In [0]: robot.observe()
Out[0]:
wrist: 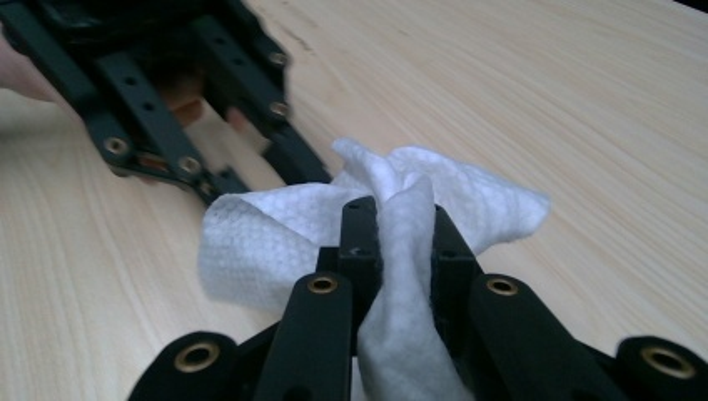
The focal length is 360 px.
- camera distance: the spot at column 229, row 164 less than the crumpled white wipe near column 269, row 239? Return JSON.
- {"answer": false}
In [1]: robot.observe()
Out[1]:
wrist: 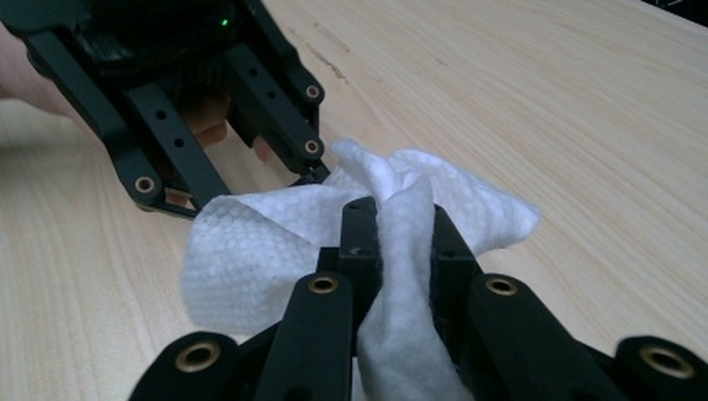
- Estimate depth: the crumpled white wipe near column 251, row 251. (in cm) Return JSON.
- {"answer_cm": 9.7}
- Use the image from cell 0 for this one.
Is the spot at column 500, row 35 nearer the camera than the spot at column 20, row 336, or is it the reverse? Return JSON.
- {"answer": "spot at column 20, row 336"}
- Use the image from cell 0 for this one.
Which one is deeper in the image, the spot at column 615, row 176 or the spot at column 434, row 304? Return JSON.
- {"answer": "spot at column 615, row 176"}
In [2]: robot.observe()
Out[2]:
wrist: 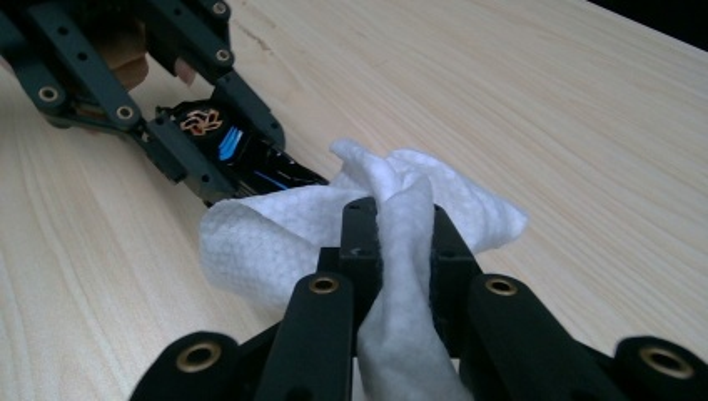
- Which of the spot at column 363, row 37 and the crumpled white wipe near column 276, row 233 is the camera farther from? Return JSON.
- {"answer": "spot at column 363, row 37"}
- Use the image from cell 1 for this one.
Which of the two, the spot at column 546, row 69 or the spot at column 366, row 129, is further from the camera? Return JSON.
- {"answer": "spot at column 546, row 69"}
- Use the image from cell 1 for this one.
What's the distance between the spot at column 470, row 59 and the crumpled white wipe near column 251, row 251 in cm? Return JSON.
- {"answer_cm": 27.8}
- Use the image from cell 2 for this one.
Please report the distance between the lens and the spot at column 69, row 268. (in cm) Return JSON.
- {"answer_cm": 17.5}
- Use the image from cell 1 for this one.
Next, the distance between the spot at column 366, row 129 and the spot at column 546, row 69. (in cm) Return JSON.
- {"answer_cm": 17.1}
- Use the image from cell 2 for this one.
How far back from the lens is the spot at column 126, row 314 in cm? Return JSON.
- {"answer_cm": 16.3}
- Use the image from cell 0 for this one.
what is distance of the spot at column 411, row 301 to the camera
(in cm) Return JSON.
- {"answer_cm": 7.1}
